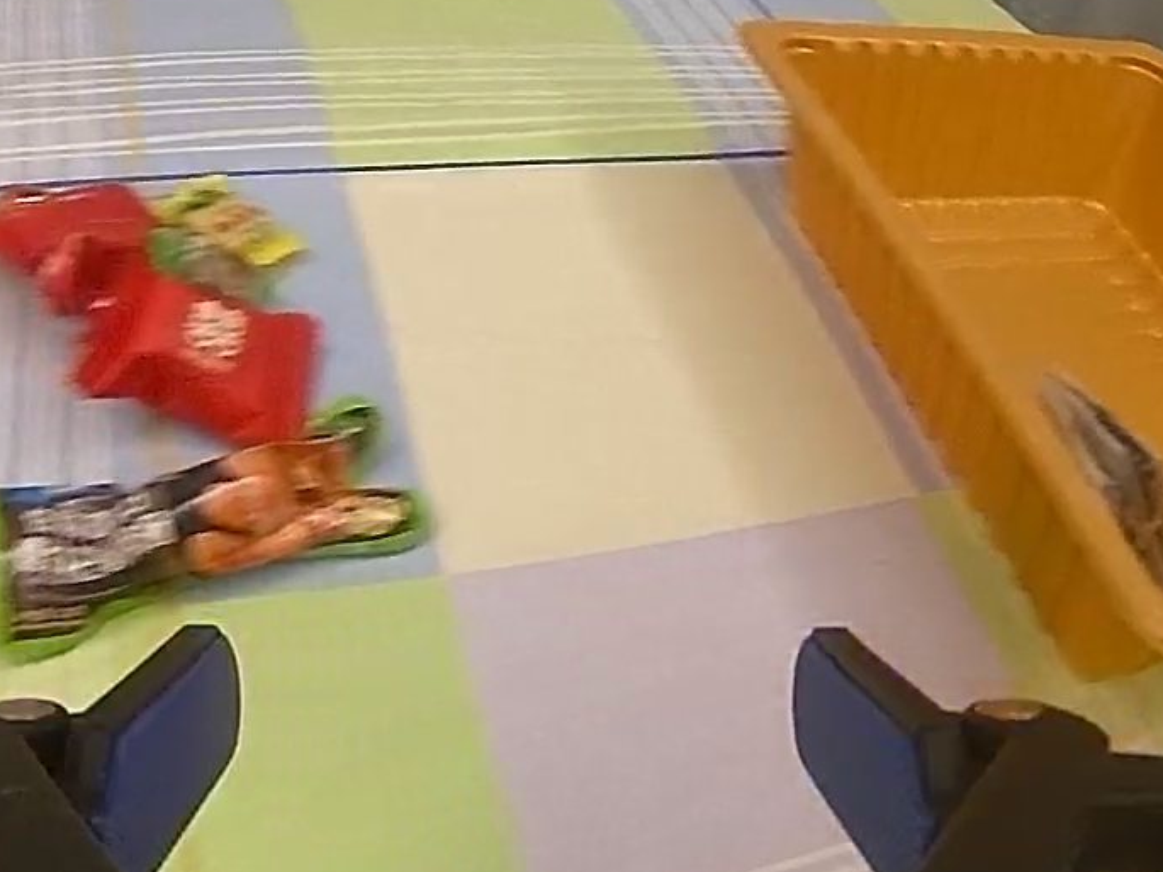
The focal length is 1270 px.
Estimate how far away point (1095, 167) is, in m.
0.500
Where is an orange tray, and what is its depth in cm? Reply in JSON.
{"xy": [1021, 206], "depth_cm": 49.5}
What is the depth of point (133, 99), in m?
0.456
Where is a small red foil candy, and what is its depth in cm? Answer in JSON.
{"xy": [228, 367], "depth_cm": 33.5}
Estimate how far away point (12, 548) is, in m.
0.280
